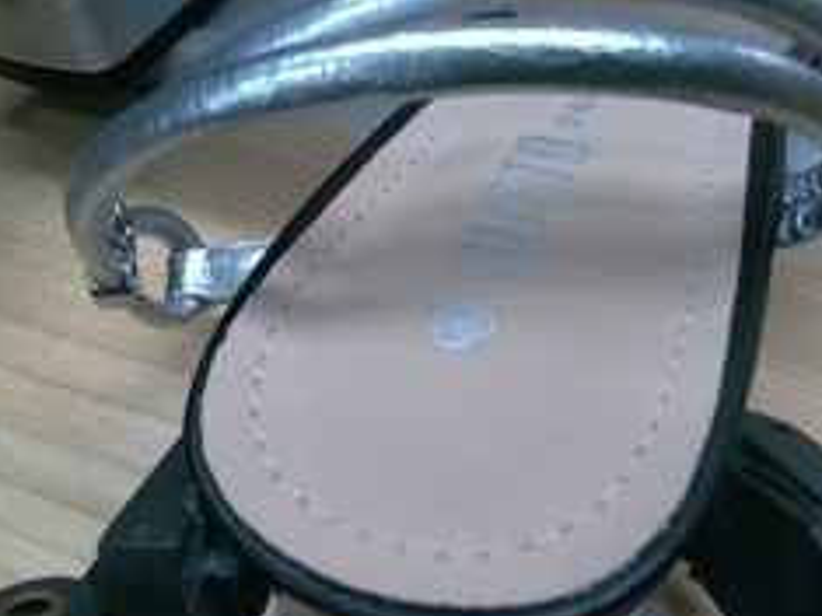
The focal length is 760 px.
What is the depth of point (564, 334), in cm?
6.6
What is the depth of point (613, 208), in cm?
7.5
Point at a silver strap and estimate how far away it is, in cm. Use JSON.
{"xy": [292, 68], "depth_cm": 5.4}
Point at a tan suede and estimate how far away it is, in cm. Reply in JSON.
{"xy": [463, 393], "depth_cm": 6.4}
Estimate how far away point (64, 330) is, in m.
0.150
